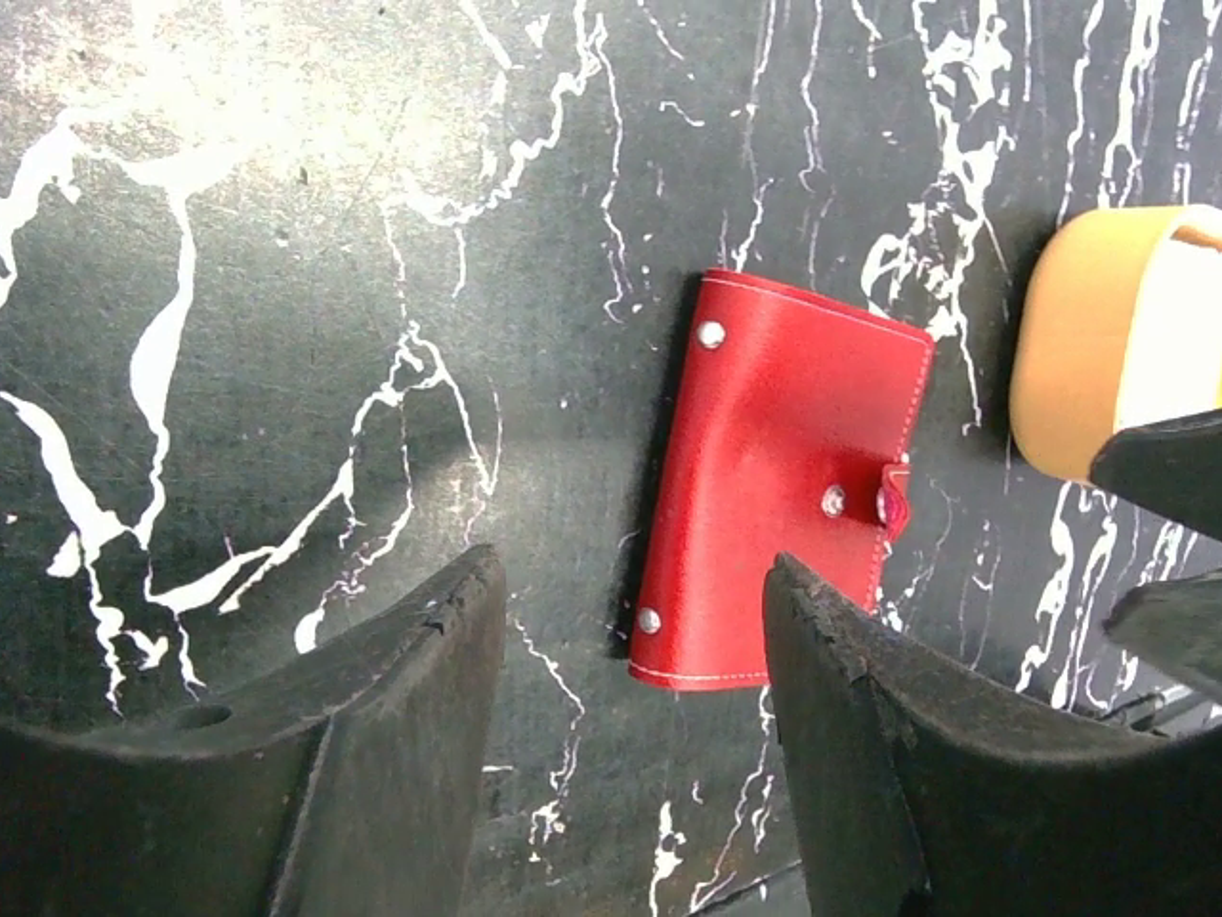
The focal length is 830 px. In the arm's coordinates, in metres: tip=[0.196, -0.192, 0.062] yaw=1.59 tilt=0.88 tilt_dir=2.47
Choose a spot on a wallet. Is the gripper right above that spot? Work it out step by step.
Wallet: at (785, 476)
Going straight down, the gripper lands at: (500, 502)
Error right in the picture ≈ 0.073 m
Error up in the picture ≈ -0.001 m
Picture right, in the arm's axes = (cos(yaw), sin(yaw)) = (cos(1.59), sin(1.59)) = (-0.019, 1.000)
Picture up, in the arm's axes = (-sin(yaw), cos(yaw)) = (-1.000, -0.019)
Move = error right * picture right + error up * picture up = 0.073 * (-0.019, 1.000) + (-0.001) * (-1.000, -0.019) = (0.000, 0.073) m
New position = tip + move = (0.196, -0.192) + (0.000, 0.073) = (0.196, -0.119) m
Length of the move = sqrt(0.000^2 + 0.073^2) = 0.073 m
Lined up (within 0.02 m)? 0.073 >= 0.02, so no
